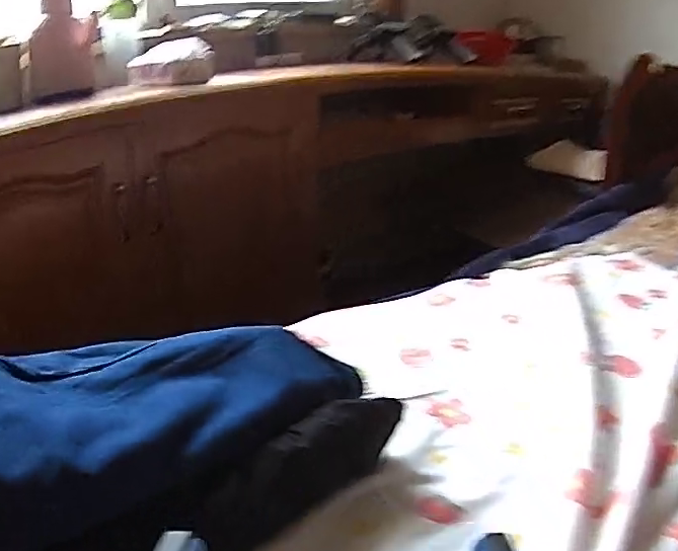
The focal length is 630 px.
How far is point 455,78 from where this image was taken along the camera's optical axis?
1.383 meters

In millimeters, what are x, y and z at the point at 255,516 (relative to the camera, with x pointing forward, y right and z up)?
(352, -50, -143)

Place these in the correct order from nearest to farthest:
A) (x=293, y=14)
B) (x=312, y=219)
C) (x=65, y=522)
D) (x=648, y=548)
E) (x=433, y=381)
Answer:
(x=65, y=522) < (x=648, y=548) < (x=433, y=381) < (x=312, y=219) < (x=293, y=14)

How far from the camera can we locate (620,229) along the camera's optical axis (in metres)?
1.030

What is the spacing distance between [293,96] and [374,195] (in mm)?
319

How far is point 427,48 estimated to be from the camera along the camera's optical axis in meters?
1.530

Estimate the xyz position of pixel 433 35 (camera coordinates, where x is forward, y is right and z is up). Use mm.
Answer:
(1575, 245, 646)

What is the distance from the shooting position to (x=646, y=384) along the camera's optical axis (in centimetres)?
55.0

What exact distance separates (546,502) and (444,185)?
44.97 inches

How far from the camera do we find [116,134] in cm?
90.4

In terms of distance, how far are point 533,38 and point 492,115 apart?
615 mm

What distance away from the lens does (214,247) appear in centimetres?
107.6

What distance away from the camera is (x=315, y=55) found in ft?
4.868

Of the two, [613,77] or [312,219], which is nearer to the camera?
[312,219]

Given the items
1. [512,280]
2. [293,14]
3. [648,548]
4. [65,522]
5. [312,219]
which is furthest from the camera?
[293,14]

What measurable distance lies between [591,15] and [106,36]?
1.461m

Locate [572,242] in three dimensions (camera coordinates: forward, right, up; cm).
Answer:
(97.6, 37.8, 6.4)

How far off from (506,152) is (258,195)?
2.482ft

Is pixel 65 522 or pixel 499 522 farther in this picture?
pixel 499 522

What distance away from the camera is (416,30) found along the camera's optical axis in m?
1.552

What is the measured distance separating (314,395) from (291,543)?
0.101m

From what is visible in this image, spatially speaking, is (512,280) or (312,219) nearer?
(512,280)

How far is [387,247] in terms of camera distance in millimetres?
1403
